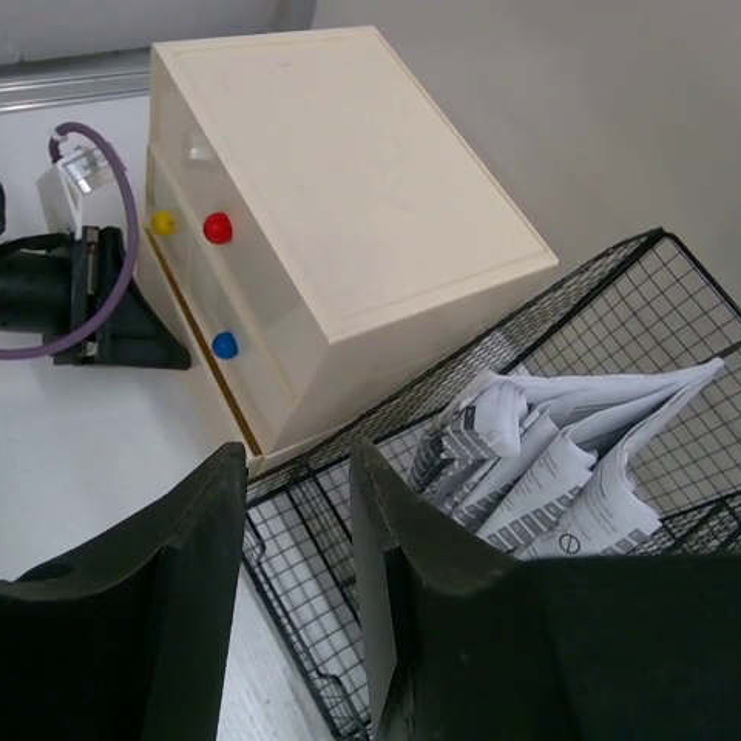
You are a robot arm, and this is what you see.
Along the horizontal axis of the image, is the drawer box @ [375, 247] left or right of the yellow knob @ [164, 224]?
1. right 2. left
1
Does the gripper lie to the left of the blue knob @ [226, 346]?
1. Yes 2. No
2
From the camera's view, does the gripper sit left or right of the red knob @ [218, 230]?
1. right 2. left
1
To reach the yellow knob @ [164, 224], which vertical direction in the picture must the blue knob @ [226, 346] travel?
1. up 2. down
1
